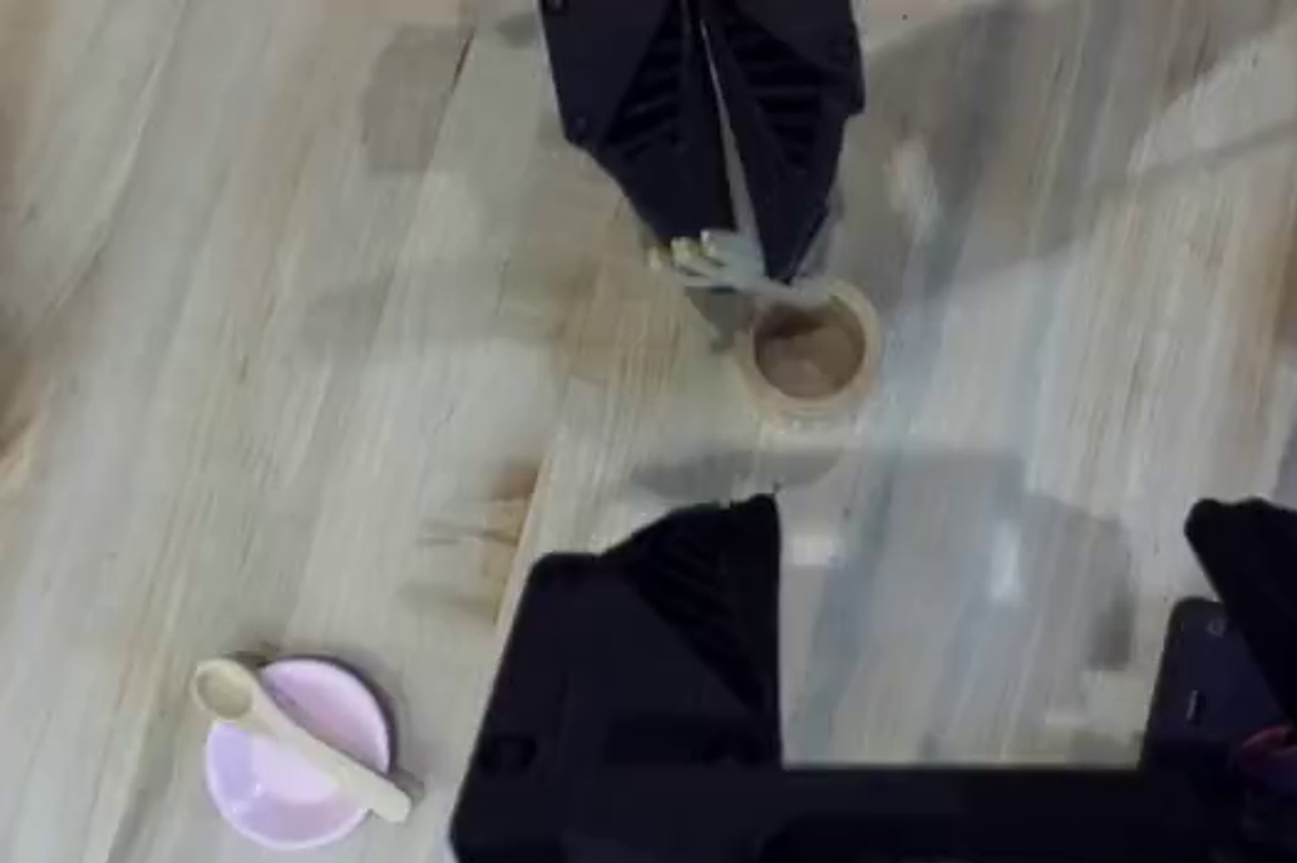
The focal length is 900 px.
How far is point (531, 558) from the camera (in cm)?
39.8
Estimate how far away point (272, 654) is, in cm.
39.7
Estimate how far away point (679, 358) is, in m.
0.406
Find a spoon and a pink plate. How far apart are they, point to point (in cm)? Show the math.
Spoon: at (228, 689), depth ≈ 37.9 cm
Pink plate: at (282, 802), depth ≈ 38.5 cm
Offset in the image plane ≈ 5.4 cm
Depth offset = 38.5 − 37.9 = 0.6 cm
Straight-line distance = √(offset in the image plane² + depth offset²) = √(5.4² + 0.6²) = 5.4 cm
